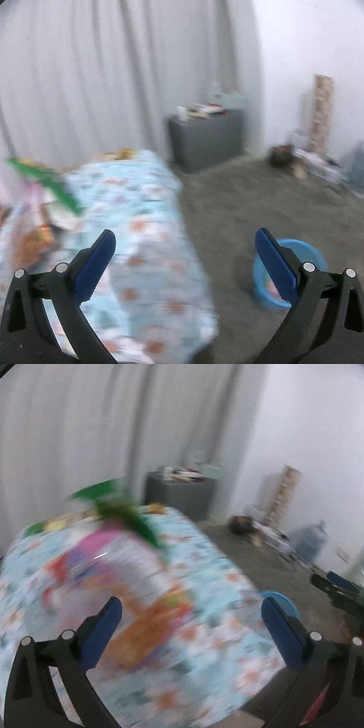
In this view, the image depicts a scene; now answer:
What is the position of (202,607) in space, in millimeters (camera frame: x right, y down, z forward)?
(32, 99, 266)

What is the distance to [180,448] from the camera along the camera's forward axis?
1.25 metres

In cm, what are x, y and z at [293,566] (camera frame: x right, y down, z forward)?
(95.7, 16.8, 125.3)

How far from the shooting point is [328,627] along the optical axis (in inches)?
29.54

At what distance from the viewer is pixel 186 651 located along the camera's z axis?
19.9cm

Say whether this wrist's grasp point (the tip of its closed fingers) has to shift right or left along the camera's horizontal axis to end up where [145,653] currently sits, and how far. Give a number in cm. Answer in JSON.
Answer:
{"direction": "left", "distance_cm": 5.0}

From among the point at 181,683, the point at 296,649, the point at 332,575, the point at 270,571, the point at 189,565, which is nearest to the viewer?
the point at 296,649

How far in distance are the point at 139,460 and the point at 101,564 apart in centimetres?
100.8

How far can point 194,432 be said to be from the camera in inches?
47.73

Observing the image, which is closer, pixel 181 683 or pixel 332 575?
pixel 181 683

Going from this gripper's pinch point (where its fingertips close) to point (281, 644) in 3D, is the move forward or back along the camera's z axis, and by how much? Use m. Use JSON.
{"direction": "back", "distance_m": 0.061}

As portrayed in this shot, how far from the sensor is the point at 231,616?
258 millimetres

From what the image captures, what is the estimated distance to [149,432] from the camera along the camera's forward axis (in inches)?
35.38

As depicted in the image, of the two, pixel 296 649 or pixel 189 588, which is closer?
pixel 296 649

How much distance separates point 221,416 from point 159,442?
68.0cm

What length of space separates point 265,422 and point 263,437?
0.512 ft

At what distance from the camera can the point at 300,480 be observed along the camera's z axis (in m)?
1.27

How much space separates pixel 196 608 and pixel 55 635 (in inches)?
8.91

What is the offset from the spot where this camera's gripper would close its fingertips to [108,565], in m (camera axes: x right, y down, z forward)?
(-0.098, -0.015, 0.072)

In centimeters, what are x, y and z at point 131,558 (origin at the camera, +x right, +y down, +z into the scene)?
(-6.5, 1.5, 21.4)

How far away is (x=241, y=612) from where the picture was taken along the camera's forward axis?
0.886 ft

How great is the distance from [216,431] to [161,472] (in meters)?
0.68

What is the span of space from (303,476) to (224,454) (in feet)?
2.59

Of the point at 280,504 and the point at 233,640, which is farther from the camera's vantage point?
the point at 280,504

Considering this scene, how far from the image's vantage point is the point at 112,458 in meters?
0.87

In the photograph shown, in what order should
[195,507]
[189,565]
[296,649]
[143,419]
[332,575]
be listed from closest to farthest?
[296,649]
[332,575]
[189,565]
[143,419]
[195,507]

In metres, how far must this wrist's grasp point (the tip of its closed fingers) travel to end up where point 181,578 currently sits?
0.18
